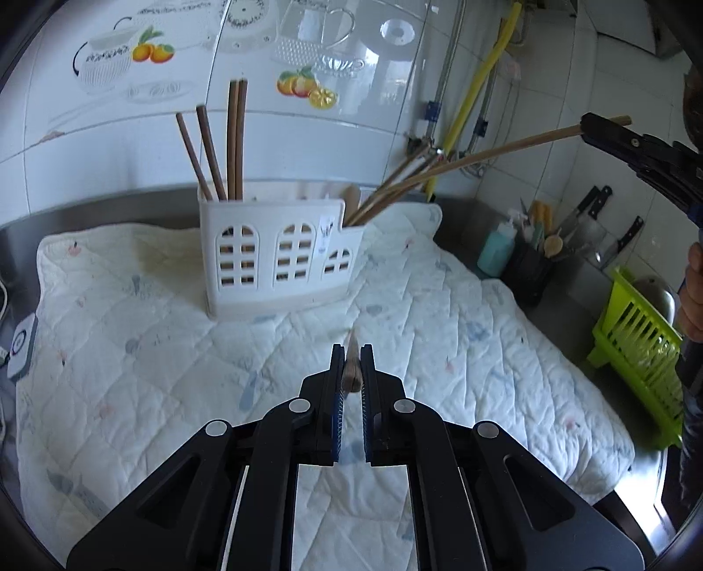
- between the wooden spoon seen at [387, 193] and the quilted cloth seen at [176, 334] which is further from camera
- The wooden spoon.
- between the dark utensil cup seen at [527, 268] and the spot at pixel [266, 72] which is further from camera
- The dark utensil cup seen at [527, 268].
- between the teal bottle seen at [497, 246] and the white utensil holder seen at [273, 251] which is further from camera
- The teal bottle.
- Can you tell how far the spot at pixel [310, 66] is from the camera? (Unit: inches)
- 11.8 inches.
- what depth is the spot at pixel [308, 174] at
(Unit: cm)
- 41.7 centimetres.
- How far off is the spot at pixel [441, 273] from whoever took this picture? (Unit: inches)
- 19.4 inches.
